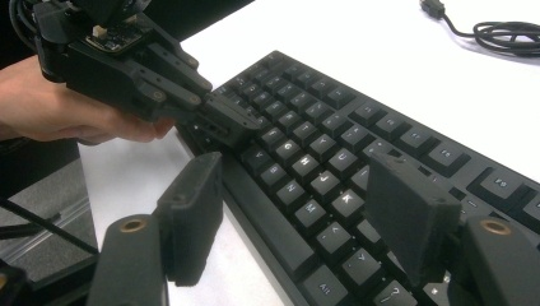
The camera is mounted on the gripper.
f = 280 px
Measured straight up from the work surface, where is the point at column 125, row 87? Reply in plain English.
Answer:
It's 9.0 cm up.
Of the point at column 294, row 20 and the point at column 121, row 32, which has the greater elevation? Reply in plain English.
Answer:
The point at column 121, row 32 is higher.
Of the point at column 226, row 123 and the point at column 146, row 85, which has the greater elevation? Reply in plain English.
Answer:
It's the point at column 146, row 85.
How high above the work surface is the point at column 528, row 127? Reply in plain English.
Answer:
It's 0.0 cm up.
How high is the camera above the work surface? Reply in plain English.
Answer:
It's 16.0 cm up.
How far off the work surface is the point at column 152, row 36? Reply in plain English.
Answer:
Its height is 9.3 cm.
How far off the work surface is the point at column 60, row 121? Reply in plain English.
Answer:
Its height is 7.8 cm.
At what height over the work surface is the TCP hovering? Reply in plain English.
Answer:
The tips are 7.2 cm up.
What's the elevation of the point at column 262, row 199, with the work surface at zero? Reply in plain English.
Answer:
Its height is 1.8 cm.
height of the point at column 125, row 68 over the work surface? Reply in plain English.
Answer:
Its height is 9.8 cm.
